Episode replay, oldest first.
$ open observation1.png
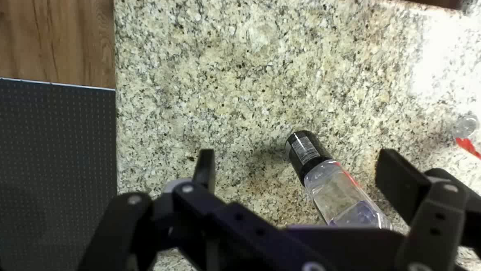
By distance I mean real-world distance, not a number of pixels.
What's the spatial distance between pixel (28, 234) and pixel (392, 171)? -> 196.6 centimeters
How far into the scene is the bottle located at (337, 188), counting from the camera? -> 38.9 centimeters
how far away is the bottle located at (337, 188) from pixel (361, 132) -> 23.3 centimeters
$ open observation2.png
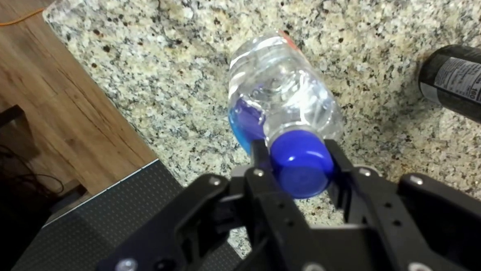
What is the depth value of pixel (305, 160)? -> 14.2 centimeters
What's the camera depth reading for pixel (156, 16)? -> 29.0 centimeters
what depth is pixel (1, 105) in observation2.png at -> 115.2 centimeters
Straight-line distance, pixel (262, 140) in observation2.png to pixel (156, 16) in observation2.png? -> 19.6 centimeters
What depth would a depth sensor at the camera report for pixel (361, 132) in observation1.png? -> 58.2 centimeters
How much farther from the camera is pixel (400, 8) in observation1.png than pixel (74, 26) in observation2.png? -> 19.9 centimeters
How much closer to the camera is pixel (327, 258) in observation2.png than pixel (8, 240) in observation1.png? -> 154.0 centimeters
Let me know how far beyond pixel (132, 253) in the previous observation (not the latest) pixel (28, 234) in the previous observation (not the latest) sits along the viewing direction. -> 152.6 centimeters
